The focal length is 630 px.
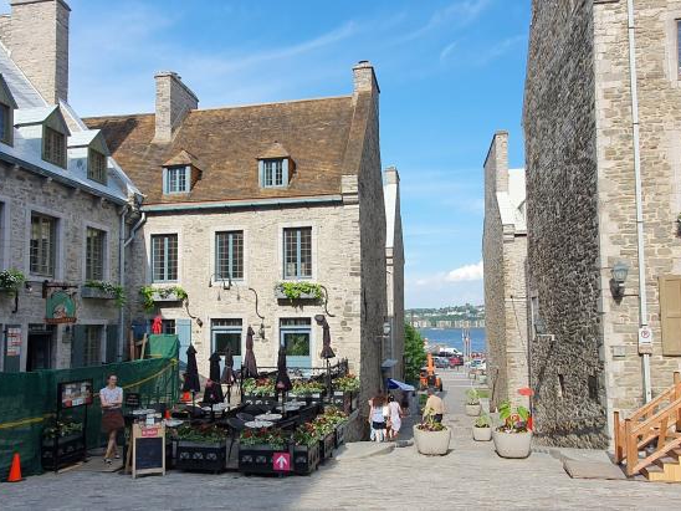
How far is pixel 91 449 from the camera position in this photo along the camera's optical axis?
43.9ft

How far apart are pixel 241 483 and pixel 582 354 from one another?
8.82 metres

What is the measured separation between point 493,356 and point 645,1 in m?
23.0

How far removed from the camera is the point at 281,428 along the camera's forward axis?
40.3 ft

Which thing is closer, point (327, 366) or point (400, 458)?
point (400, 458)

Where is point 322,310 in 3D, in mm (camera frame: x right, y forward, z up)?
(-570, 19833, -1726)

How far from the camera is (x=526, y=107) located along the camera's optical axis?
2103cm

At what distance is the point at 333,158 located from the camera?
21.4 m

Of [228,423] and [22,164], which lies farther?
[22,164]

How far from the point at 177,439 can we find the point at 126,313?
10.5m

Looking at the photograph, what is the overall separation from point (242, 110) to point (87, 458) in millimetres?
15900

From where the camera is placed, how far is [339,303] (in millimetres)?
19782

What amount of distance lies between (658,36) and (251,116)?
49.5ft

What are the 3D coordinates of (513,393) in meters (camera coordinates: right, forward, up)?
(7.47, 27.02, -5.95)

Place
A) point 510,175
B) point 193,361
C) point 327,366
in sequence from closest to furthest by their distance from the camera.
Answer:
1. point 193,361
2. point 327,366
3. point 510,175

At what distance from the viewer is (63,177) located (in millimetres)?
17091

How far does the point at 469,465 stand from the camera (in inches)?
476

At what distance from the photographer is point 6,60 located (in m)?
20.6

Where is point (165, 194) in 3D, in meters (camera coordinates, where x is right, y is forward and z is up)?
(-6.02, 21.69, 2.10)

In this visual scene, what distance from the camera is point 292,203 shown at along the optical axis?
20185mm

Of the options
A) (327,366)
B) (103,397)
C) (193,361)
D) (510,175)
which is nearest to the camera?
(103,397)

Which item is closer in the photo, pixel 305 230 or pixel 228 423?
pixel 228 423

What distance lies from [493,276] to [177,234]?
1798 cm
